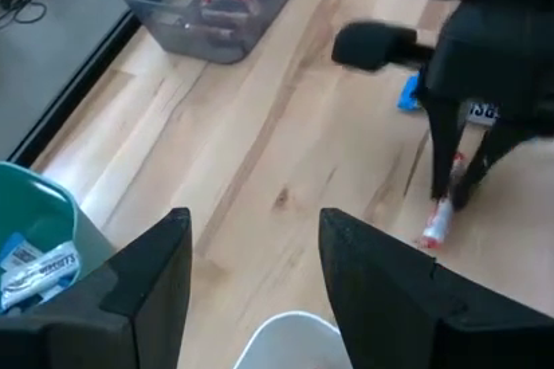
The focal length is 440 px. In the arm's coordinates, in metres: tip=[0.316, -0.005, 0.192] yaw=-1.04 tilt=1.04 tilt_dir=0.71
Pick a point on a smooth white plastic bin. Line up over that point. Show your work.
Smooth white plastic bin: at (295, 346)
Spot straight below the gripper: (323, 358)
Error right in the image ≈ -0.012 m
Error up in the image ≈ 0.005 m
Image right, in the arm's axes = (cos(yaw), sin(yaw)) = (cos(-1.04), sin(-1.04)) = (0.506, -0.862)
Image up, in the arm's axes = (-sin(yaw), cos(yaw)) = (0.862, 0.506)
Move = error right × image right + error up × image up = -0.012 × (0.506, -0.862) + 0.005 × (0.862, 0.506) = (-0.002, 0.013) m
Goal = tip + move = (0.316, -0.005) + (-0.002, 0.013) = (0.314, 0.008) m
Length of the move = √((-0.002)² + 0.013²) = 0.013 m
Lined up already (within 0.02 m)? 0.013 < 0.02, so yes
